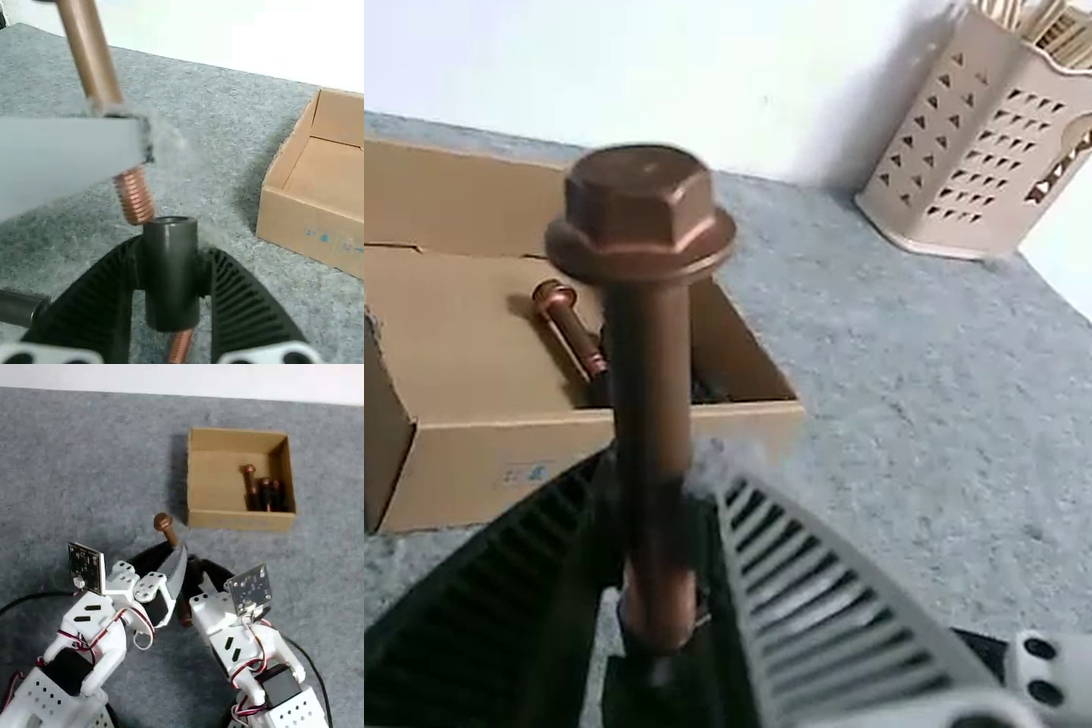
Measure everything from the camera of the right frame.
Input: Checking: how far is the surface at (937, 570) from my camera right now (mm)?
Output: Roughly 387 mm.
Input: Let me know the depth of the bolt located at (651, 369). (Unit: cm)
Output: Roughly 10 cm.
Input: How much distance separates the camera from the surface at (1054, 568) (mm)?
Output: Roughly 431 mm.
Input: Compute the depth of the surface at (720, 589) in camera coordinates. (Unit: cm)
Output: Roughly 10 cm.
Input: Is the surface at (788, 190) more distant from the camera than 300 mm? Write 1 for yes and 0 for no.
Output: 1
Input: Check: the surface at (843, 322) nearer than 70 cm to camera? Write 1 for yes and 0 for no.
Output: 1
